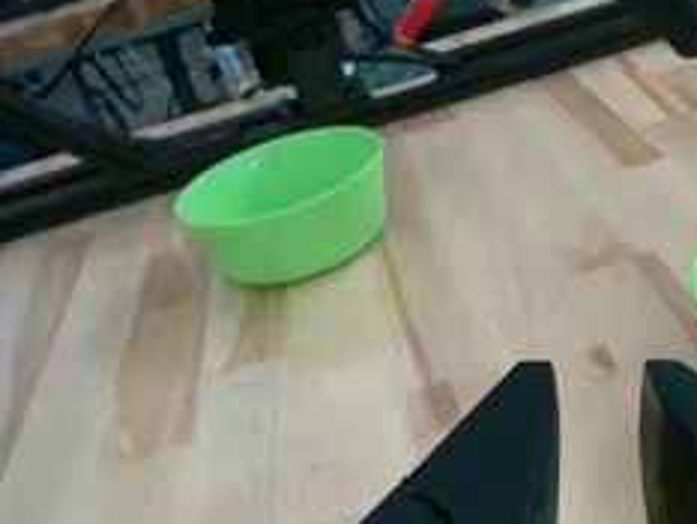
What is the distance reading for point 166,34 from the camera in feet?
5.47

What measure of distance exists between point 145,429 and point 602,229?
235 millimetres

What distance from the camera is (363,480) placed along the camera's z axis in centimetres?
36.9

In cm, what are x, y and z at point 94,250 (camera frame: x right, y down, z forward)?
(-16.1, -0.8, 67.4)

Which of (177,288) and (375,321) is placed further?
(177,288)

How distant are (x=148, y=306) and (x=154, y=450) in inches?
5.69

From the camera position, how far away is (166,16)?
5.419ft

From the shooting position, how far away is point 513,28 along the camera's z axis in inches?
30.44

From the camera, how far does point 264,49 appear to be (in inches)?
28.08

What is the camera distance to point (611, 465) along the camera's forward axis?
1.081 feet

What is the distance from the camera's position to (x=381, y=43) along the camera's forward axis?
0.79 m

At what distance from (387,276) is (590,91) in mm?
240

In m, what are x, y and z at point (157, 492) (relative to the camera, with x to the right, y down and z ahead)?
(-0.074, 0.091, 0.408)

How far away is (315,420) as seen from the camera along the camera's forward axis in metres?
0.42

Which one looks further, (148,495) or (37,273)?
(37,273)

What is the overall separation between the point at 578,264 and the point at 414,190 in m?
0.17

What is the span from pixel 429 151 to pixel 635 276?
9.64 inches

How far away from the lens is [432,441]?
377mm

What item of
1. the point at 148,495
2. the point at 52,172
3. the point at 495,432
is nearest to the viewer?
the point at 495,432

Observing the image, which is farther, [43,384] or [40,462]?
[43,384]

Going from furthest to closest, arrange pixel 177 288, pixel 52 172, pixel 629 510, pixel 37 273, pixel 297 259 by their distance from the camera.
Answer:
pixel 52 172
pixel 37 273
pixel 177 288
pixel 297 259
pixel 629 510

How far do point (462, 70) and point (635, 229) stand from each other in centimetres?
28.7

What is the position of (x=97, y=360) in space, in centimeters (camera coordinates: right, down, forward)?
(-12.5, 5.0, 53.0)
